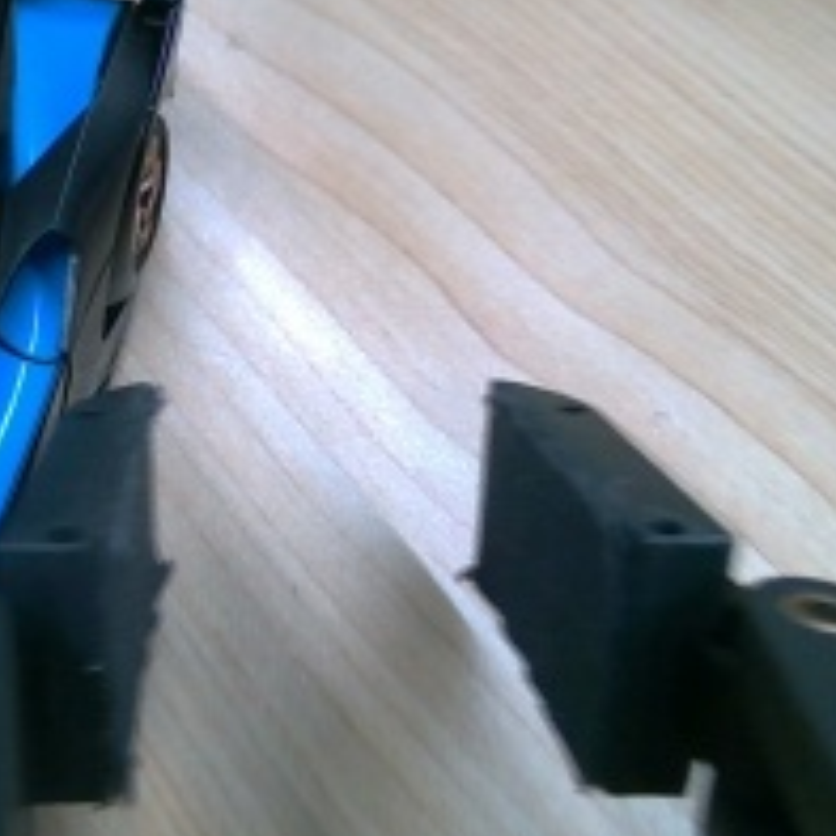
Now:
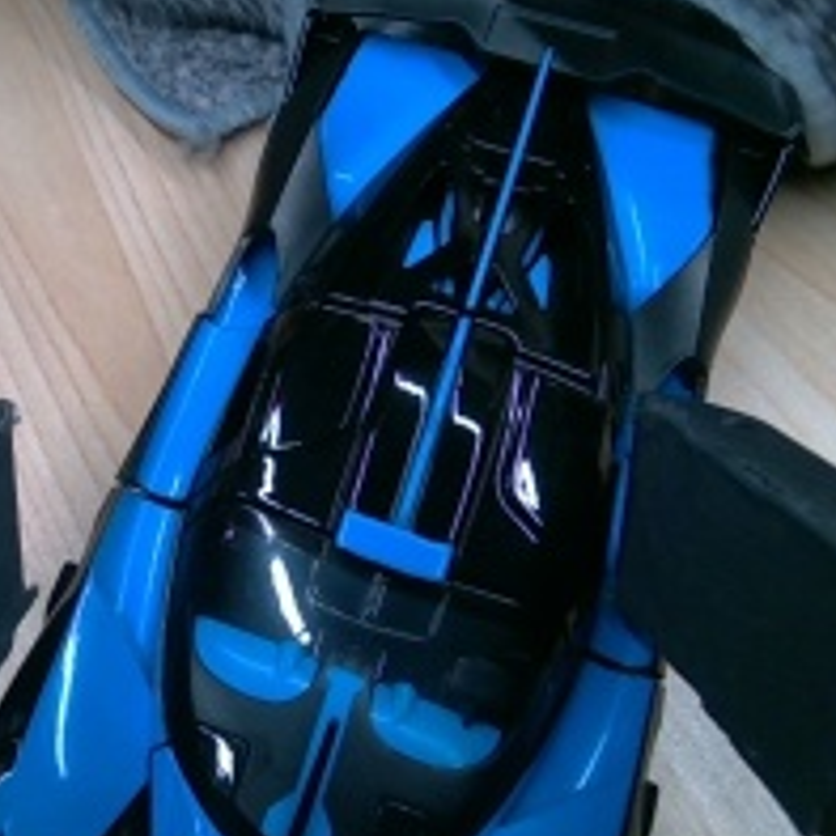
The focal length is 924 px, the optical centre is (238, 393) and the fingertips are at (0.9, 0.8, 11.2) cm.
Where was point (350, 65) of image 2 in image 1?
out of view
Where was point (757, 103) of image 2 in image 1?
out of view
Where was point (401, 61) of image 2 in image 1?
out of view
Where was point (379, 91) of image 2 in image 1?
out of view
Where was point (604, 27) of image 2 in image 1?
out of view
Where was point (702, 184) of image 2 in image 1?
[94, 60]
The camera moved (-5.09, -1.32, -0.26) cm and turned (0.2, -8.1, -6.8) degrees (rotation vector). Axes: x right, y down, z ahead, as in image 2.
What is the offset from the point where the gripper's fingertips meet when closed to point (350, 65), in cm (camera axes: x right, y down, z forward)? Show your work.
Same point in image 1: out of view, so can't triangulate
Estimated depth: about 11.7 cm
Right of the camera = (x - centre x) * depth / focal length = (350 - 238) * 11.7 / 924 = 1.4 cm
Down from the camera = (y - centre y) * depth / focal length = (65 - 393) * 11.7 / 924 = -4.2 cm
Offset = (right, down, depth) - fingertips = (1.4, -4.2, 11.7) - (0.9, 0.8, 11.2) = (0.5, -5.0, 0.5) cm
Is that point where the fingertips would close? no
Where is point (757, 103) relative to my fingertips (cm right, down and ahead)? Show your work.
Same point in image 1: out of view, so can't triangulate
Estimated depth: about 11.0 cm
Right of the camera = (x - centre x) * depth / focal length = (757 - 238) * 11.0 / 924 = 6.2 cm
Down from the camera = (y - centre y) * depth / focal length = (103 - 393) * 11.0 / 924 = -3.5 cm
Offset = (right, down, depth) - fingertips = (6.2, -3.5, 11.0) - (0.9, 0.8, 11.2) = (5.3, -4.3, -0.2) cm
Is that point where the fingertips would close? no
